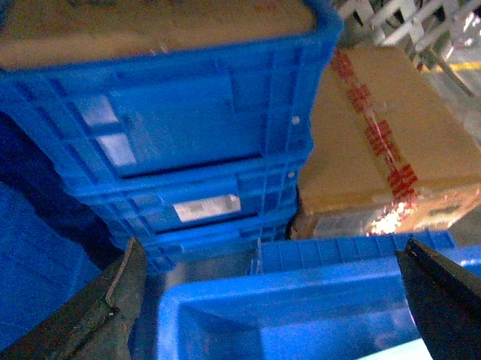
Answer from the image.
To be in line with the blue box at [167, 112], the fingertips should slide 8.6 cm left.
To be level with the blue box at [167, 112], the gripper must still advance 22.3 cm.
